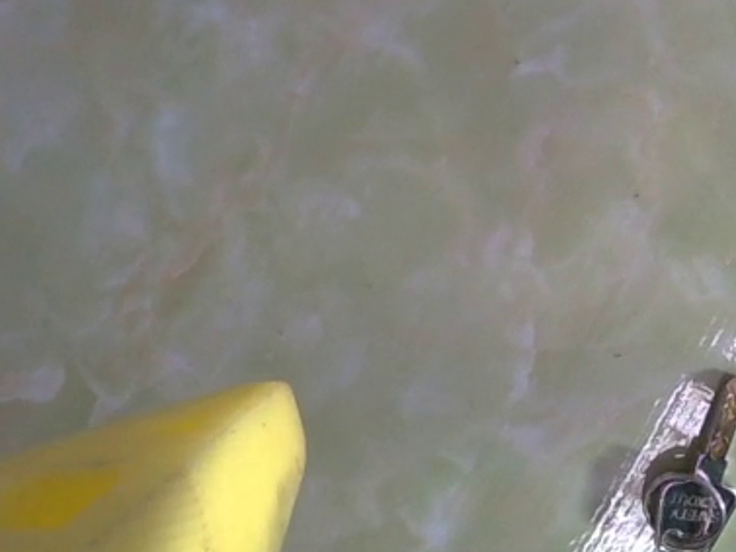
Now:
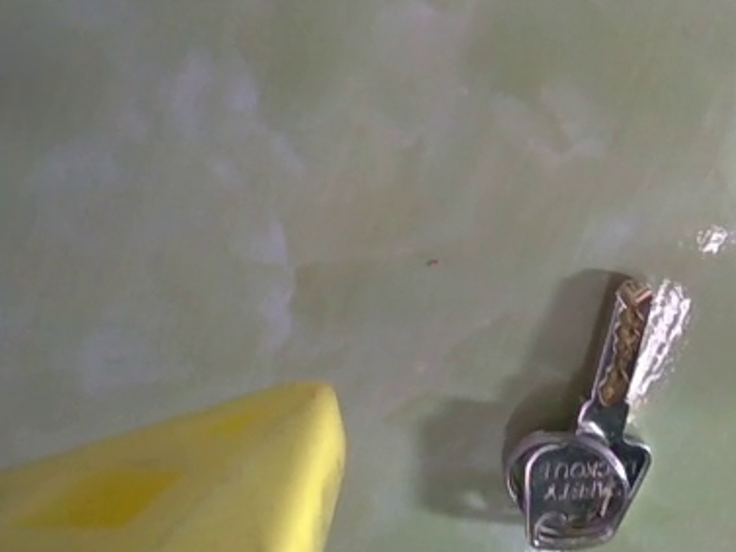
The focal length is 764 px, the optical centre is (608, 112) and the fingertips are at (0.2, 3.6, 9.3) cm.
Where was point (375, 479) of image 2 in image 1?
[560, 496]
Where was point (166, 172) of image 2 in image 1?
[475, 288]
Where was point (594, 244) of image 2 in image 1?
[715, 353]
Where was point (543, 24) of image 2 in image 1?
[699, 220]
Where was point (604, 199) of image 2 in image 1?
[723, 326]
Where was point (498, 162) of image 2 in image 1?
[664, 297]
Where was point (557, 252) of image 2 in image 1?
[692, 356]
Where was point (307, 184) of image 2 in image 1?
[552, 301]
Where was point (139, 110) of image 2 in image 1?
[467, 251]
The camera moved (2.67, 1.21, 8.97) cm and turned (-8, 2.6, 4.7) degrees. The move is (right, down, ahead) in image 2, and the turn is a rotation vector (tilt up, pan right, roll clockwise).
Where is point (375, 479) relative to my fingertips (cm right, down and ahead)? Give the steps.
Same point in image 1: (560, 496)
Lens distortion: small
With the camera's turn undone = (560, 496) rotated by (8, -2.6, -4.7) degrees = (555, 375)
Shift in x = 555 - 375 = 180 px
Pixels from centre = 555 - 608 = -53 px
Depth = (focal length * move right - pixels from centre * move ahead) / shift = (764 * 2.67 - (-53) * 8.97) / 180 = (2039.88 - (-475.41)) / 180 = 2515.29 / 180 = 14.0 cm
Right of the camera = (x - centre x) * depth / focal length = (375 - 608) * 14.0 / 764 = -4.3 cm
Down from the camera = (y - centre y) * depth / focal length = (479 - 112) * 14.0 / 764 = 6.7 cm
From the fingertips = (right, down, depth) - fingertips = (-4.3, 6.7, 14.0) - (0.2, 3.6, 9.3) = (-4.5, 3.1, 4.7) cm
Between the fingers? no
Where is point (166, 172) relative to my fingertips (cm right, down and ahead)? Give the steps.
Same point in image 1: (475, 288)
Lens distortion: small
With the camera's turn undone = (475, 288) rotated by (8, -2.6, -4.7) degrees = (453, 191)
Shift in x = 453 - 166 = 287 px
Pixels from centre = 453 - 608 = -155 px
Depth = (focal length * move right - pixels from centre * move ahead) / shift = (764 * 2.67 - (-155) * 8.97) / 287 = (2039.88 - (-1390.35)) / 287 = 3430.23 / 287 = 12.0 cm
Right of the camera = (x - centre x) * depth / focal length = (166 - 608) * 12.0 / 764 = -6.9 cm
Down from the camera = (y - centre y) * depth / focal length = (172 - 112) * 12.0 / 764 = 0.9 cm
From the fingertips = (right, down, depth) - fingertips = (-6.9, 0.9, 12.0) - (0.2, 3.6, 9.3) = (-7.1, -2.7, 2.7) cm
Between the fingers? no
